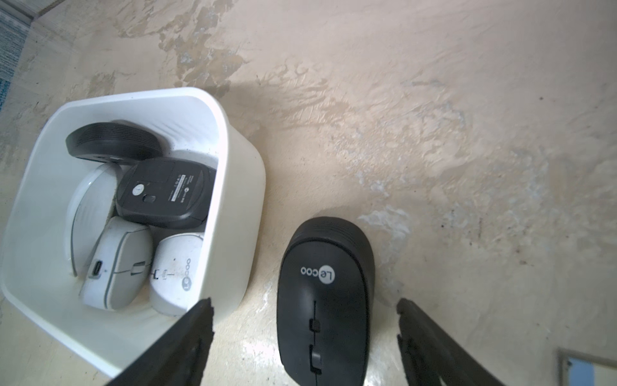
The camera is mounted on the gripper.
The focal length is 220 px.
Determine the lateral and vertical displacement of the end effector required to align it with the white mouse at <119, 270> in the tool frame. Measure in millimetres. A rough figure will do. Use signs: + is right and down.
[-130, 24]
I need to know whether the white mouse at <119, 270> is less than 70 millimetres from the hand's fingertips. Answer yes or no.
No
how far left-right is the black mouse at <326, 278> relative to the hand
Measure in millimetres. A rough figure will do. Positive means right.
11
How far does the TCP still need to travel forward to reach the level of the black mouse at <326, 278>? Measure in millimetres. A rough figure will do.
27
